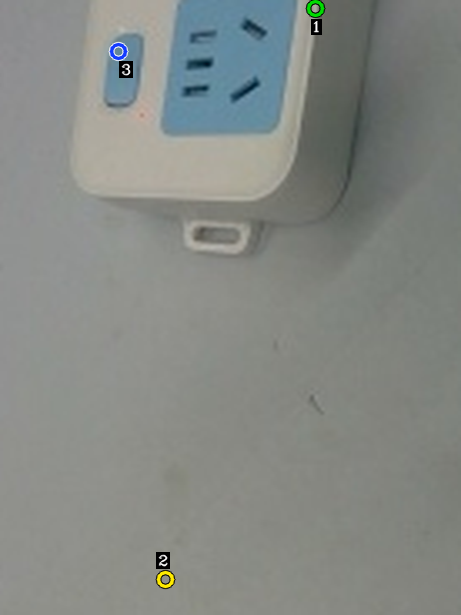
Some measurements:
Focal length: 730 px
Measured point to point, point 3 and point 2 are 145 mm apart.
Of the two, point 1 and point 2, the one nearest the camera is point 1.
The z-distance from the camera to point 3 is 194 mm.
